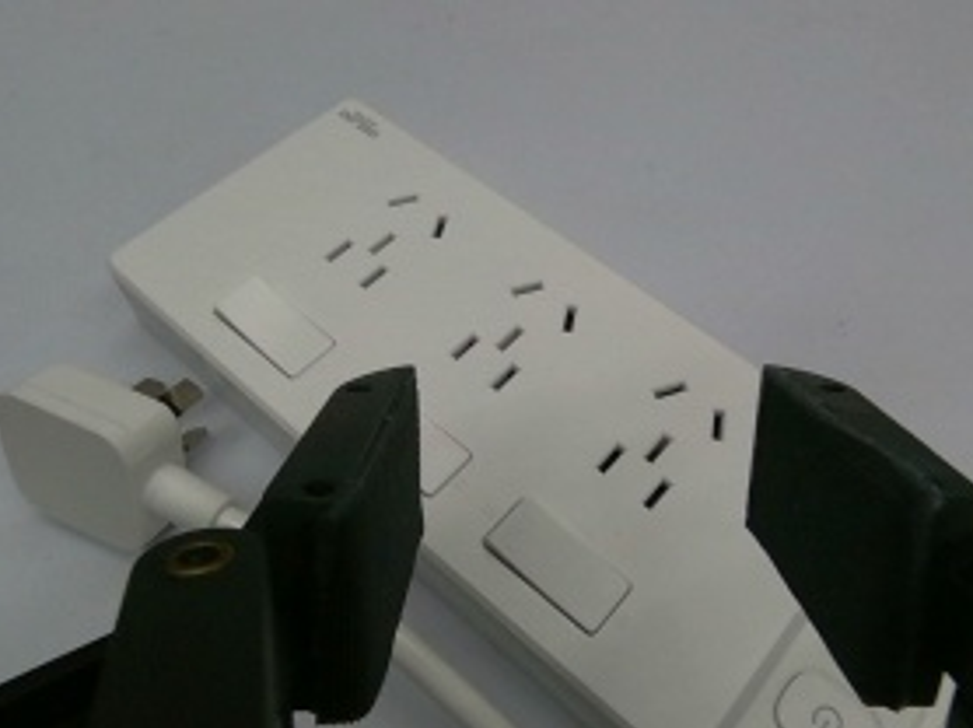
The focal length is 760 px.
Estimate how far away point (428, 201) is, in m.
0.203
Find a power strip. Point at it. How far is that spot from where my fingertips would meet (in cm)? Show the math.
Where the fingertips would meet: at (604, 470), depth ≈ 11.4 cm
Power strip: at (351, 264), depth ≈ 19.2 cm
Ahead = object depth - fingertip depth = 19.2 - 11.4 = 7.8 cm
Right of the fingertips ≈ -5.7 cm
Down from the fingertips ≈ -4.7 cm
Distance = √(ahead² + right² + down²) = √(7.8² + (-5.7)² + (-4.7)²) = 10.7 cm
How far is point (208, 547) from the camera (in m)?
0.074
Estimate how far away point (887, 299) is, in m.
0.224
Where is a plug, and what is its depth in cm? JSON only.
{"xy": [99, 446], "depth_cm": 15.4}
